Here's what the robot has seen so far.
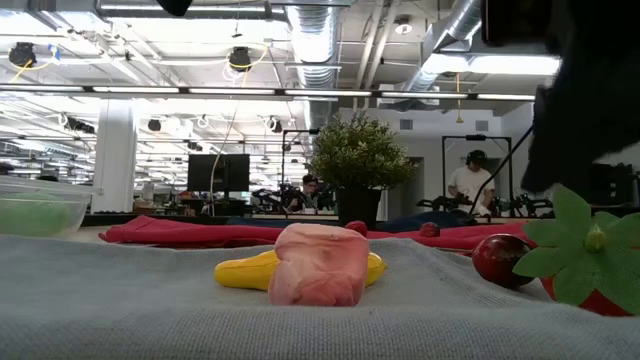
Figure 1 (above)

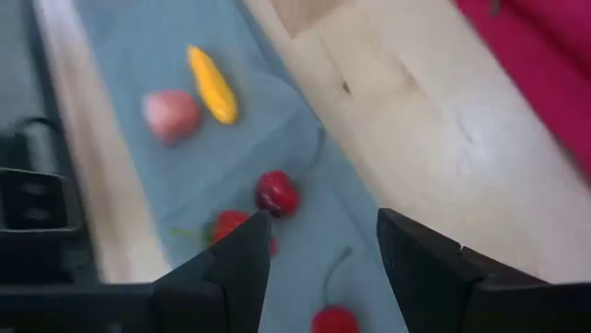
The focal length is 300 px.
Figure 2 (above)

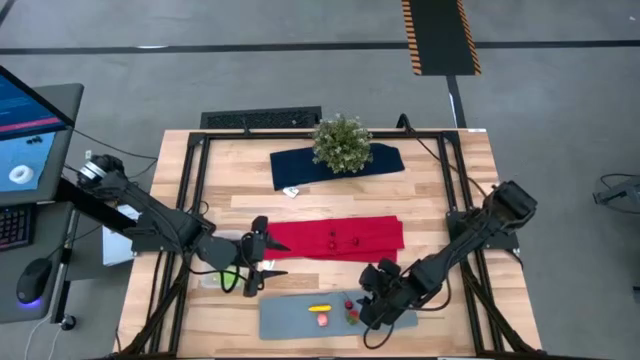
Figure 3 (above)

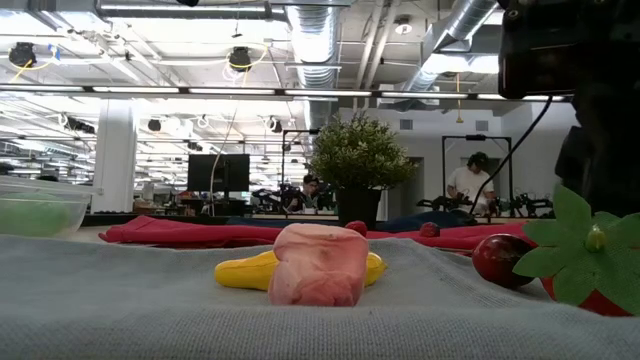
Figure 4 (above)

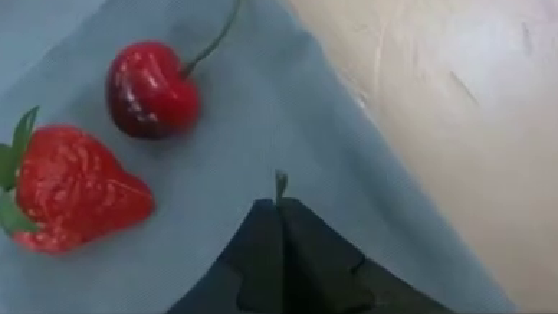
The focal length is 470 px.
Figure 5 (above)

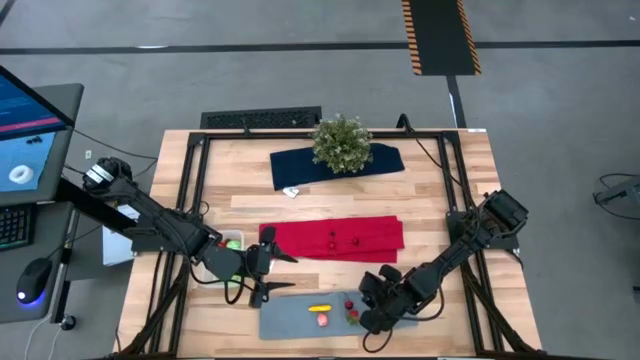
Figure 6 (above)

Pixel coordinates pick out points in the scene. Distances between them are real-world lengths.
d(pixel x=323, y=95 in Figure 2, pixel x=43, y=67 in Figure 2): 10.0 in
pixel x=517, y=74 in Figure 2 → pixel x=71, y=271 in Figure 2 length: 11.5 in
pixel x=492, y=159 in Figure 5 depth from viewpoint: 4.5 in
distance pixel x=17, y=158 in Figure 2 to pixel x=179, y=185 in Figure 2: 4.5 in
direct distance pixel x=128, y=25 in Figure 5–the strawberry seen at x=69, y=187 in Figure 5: 1.8 in
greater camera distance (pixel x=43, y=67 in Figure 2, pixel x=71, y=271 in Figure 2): pixel x=43, y=67 in Figure 2
